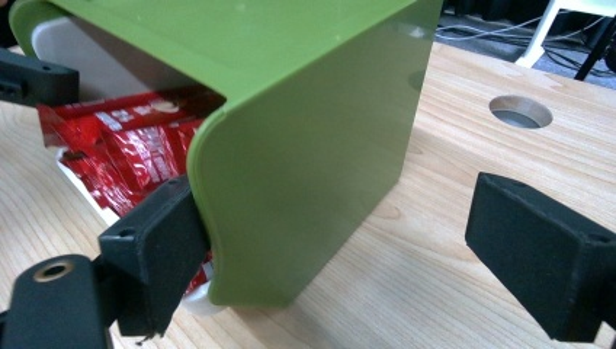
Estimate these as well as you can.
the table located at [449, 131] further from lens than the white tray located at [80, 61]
yes
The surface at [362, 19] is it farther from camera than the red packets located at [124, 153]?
no
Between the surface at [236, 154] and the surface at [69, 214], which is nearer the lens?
the surface at [236, 154]
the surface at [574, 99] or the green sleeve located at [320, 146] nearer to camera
the green sleeve located at [320, 146]
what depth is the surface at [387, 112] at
approx. 5.9 in
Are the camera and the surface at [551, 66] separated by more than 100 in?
no
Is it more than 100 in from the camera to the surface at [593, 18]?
no
